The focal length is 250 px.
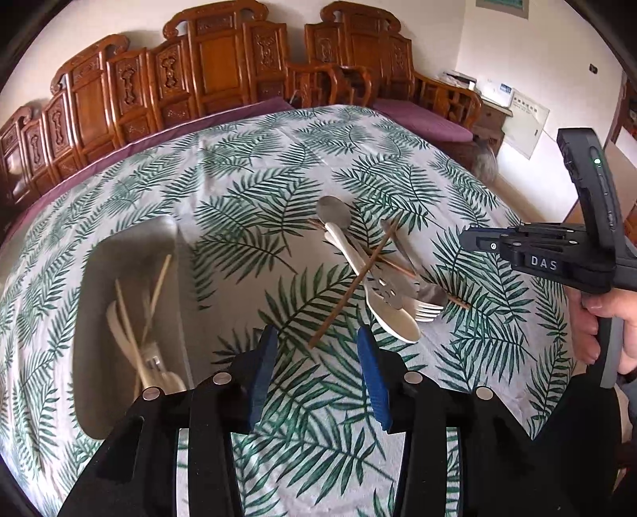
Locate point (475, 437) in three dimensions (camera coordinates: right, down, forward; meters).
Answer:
(0.047, 0.050, 0.049)

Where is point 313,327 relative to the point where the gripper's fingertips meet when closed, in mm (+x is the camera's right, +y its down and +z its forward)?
(-4, 15, 79)

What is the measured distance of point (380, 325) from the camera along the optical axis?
0.212 m

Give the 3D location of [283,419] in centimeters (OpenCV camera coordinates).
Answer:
(-2.7, 11.4, 16.1)

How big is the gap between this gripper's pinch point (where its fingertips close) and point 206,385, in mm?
71

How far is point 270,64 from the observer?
879 millimetres

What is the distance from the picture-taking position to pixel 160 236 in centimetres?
22.7

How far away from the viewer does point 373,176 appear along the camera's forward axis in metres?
0.361

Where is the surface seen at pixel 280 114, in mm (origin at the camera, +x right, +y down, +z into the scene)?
(-96, -405, 537)

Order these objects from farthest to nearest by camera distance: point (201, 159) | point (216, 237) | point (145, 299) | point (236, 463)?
point (201, 159), point (216, 237), point (145, 299), point (236, 463)

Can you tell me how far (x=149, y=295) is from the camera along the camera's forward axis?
0.216 m

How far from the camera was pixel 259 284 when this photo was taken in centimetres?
23.5

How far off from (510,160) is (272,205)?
1861mm

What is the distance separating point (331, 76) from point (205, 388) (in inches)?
33.72

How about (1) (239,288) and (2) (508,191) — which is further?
(2) (508,191)

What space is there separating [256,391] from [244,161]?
39.8 centimetres

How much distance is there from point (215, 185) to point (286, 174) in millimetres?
111

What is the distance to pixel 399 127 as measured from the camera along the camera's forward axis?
542 millimetres

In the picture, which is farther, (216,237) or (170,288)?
(216,237)

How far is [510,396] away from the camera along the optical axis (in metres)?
0.161

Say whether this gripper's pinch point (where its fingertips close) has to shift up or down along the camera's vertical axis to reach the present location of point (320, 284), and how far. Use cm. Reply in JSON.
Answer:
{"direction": "up", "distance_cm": 2.2}

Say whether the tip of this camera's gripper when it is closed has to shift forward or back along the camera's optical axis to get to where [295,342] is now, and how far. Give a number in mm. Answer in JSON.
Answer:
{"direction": "forward", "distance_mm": 71}

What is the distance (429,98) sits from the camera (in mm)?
1087

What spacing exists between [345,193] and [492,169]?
5.495ft

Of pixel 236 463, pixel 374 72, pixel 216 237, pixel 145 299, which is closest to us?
pixel 236 463

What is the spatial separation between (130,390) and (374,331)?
0.236 m
